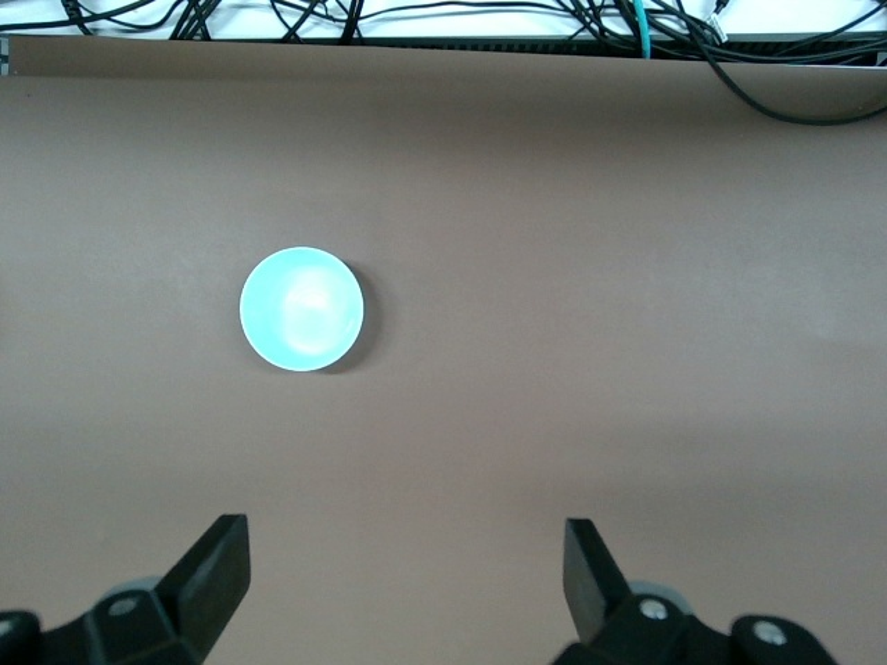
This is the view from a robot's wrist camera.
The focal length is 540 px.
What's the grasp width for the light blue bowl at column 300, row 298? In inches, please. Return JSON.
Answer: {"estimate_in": 4.6}
